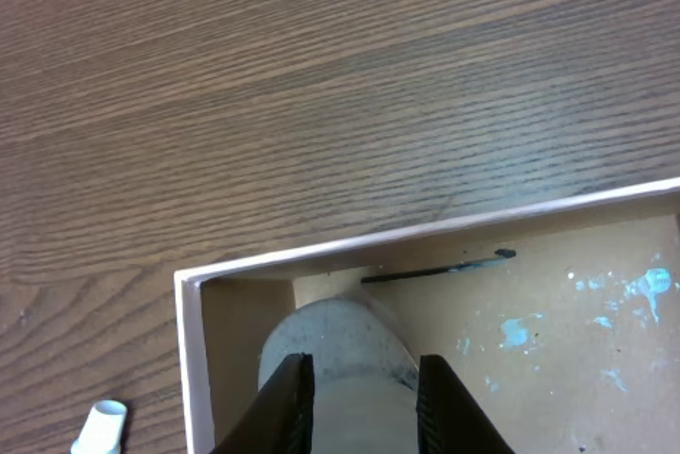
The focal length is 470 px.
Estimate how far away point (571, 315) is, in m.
0.21
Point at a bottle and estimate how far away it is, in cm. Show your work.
Location: (94, 450)
Edge pixels: (80, 434), (120, 443)
Size in pixels = √((120 - 80)² + (443 - 434)²) = 41 px
Real size ≈ 1.9 cm
Distance = focal length × real size / size in pixels = 470 × 1.9 / 41 = 21.8 cm
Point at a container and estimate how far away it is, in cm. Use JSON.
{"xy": [632, 343], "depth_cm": 20.4}
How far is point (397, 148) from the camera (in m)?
0.24
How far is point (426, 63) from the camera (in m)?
0.24
